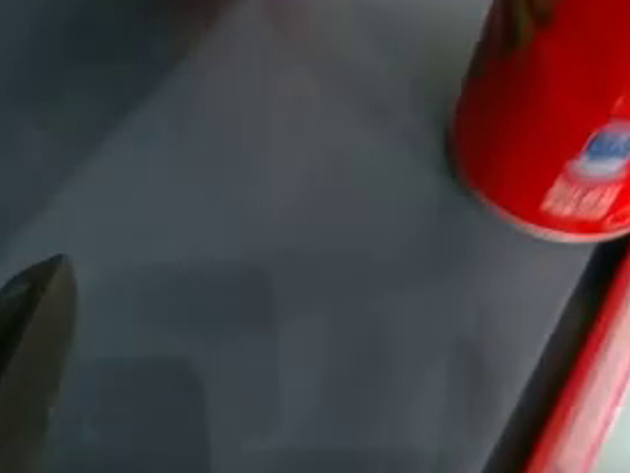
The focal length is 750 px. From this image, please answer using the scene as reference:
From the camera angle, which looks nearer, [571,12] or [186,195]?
[571,12]

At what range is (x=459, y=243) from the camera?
0.203 meters

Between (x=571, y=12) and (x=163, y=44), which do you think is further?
(x=163, y=44)

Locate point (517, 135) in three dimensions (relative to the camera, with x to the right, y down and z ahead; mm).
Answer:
(49, -24, 182)

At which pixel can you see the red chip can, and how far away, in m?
(587, 101), 0.162 m

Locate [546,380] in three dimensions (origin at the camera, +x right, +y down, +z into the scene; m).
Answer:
(0.060, 0.037, 0.187)

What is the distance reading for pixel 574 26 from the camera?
15.1 centimetres

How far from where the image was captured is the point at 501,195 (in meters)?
0.199

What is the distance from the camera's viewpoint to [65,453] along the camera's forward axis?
16.7cm

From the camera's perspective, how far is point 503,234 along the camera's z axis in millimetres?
205

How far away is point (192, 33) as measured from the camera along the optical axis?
234 millimetres

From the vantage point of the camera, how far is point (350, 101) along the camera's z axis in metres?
0.223

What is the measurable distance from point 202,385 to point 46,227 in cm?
6.0

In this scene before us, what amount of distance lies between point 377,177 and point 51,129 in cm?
9.3

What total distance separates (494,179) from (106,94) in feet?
0.372

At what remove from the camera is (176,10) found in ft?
0.787

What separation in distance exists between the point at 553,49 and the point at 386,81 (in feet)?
0.250

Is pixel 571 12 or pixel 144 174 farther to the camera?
pixel 144 174
